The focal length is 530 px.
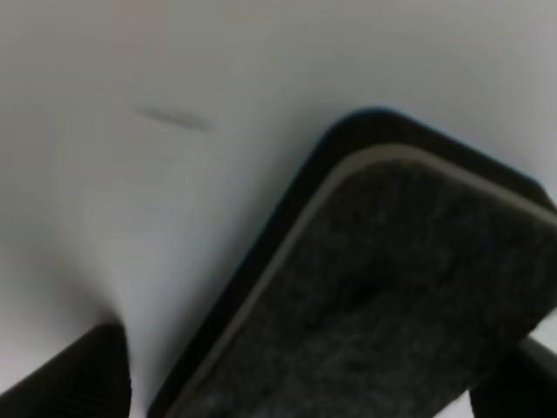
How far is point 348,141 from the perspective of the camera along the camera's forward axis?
9.2 centimetres

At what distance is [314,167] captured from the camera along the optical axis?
3.74 inches

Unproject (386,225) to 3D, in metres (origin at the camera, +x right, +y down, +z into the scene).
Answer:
(0.017, 0.002, 0.088)

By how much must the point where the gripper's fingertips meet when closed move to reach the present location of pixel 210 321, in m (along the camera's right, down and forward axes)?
(-0.019, -0.006, -0.007)

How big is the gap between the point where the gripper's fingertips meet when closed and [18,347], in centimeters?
6.5

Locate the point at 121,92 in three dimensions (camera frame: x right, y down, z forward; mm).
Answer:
(-27, -20, 88)

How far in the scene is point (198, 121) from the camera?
3.58 inches

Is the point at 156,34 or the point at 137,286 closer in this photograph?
the point at 156,34

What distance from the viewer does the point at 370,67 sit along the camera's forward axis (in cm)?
8.5

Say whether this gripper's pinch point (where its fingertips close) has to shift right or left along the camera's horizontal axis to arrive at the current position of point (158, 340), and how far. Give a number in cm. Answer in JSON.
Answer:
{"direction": "left", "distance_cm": 3.2}

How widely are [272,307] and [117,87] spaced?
4.8cm

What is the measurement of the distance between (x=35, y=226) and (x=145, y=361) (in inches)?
1.70

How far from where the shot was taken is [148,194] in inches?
3.93

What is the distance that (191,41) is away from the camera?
8.3 cm

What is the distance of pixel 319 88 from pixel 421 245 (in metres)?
0.031

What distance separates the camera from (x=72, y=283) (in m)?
0.113

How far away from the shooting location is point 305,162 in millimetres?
96

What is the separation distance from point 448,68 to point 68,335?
9.9cm

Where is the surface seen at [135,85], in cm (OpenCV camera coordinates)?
(-2.4, -2.1, 8.7)

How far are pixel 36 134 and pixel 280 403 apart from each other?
0.238 feet

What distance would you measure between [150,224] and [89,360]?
28 millimetres

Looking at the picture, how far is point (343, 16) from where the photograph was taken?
80 millimetres

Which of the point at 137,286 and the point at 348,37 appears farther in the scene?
the point at 137,286
